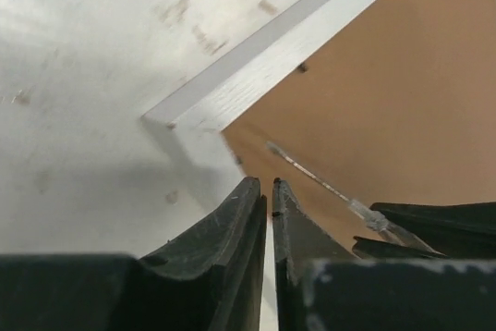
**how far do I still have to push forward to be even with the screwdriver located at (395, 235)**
That'd be 0.5 in.

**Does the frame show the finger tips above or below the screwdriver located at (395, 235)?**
The finger tips appear above the screwdriver located at (395, 235) in the frame.

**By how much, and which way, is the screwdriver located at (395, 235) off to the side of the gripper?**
I'd say 2.6 in right.

